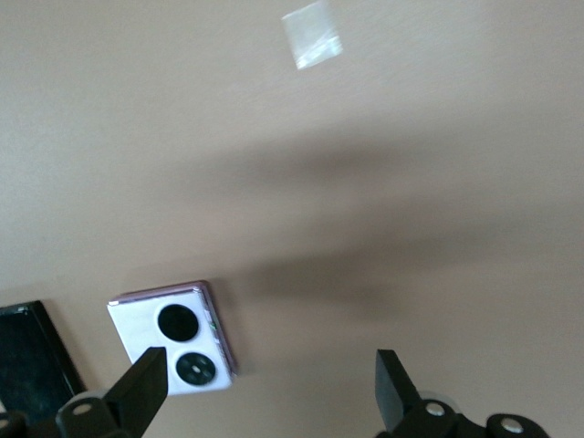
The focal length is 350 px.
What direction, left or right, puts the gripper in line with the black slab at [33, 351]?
left
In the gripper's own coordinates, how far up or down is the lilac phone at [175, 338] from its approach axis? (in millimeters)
down 29 millimeters
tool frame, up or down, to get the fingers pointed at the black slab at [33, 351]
down
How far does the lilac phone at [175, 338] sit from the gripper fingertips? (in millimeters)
121 millimeters
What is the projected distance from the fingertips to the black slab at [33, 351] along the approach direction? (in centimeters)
11.4 centimeters
